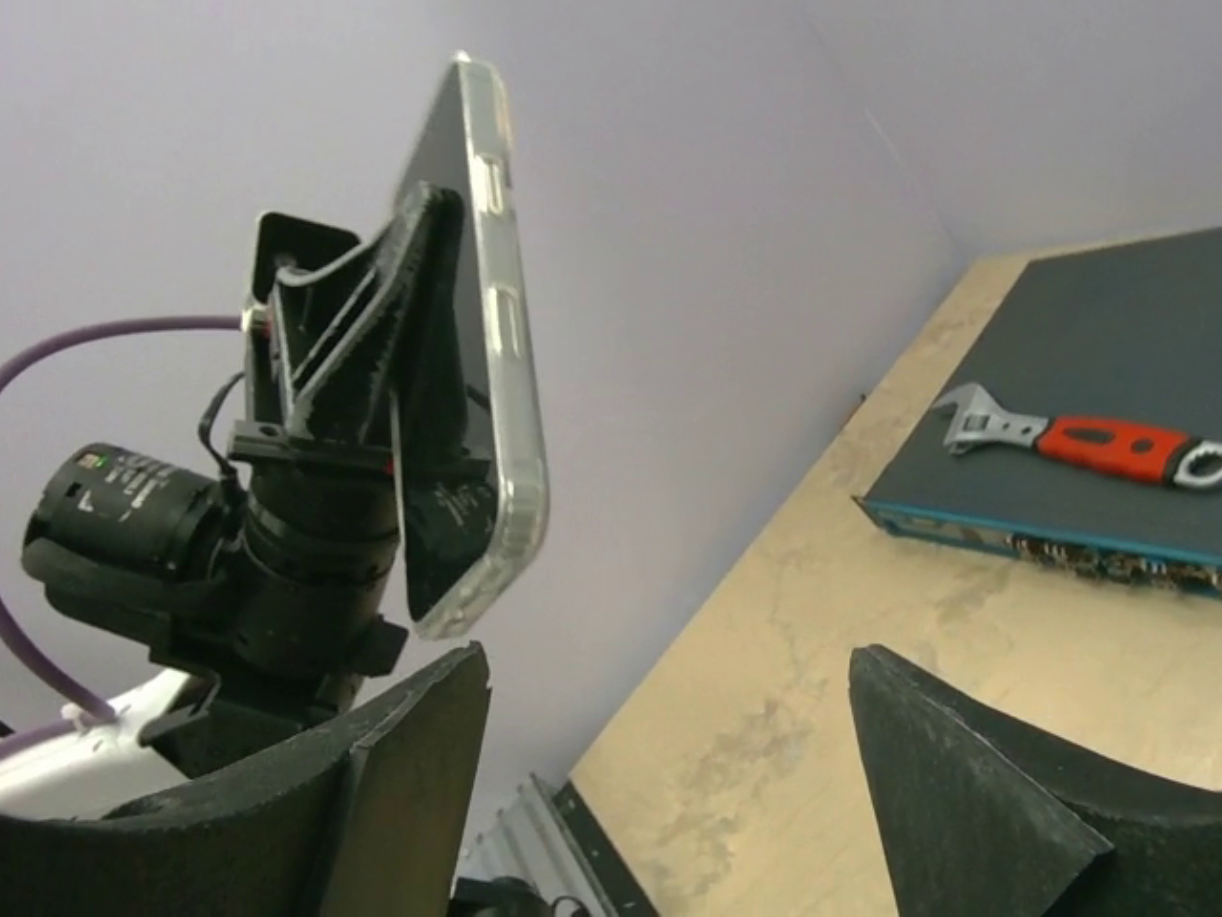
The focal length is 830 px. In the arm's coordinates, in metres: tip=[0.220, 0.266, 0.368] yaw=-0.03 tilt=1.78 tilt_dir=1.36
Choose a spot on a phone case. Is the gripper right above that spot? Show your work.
Phone case: at (512, 383)
Going straight down, the gripper lands: below the picture
Offset right in the picture ≈ -0.012 m
Offset up in the picture ≈ 0.051 m
Picture right, in the arm's axes = (cos(yaw), sin(yaw)) = (cos(-0.03), sin(-0.03)) = (1.000, -0.030)
Picture up, in the arm's axes = (-sin(yaw), cos(yaw)) = (0.030, 1.000)
Move = offset right × picture right + offset up × picture up = -0.012 × (1.000, -0.030) + 0.051 × (0.030, 1.000) = (-0.010, 0.051) m
Target = tip + move = (0.220, 0.266) + (-0.010, 0.051) = (0.210, 0.317) m
Length of the move = √((-0.010)² + 0.051²) = 0.052 m
Lined up (within 0.02 m)? 0.052 ≥ 0.02, so no
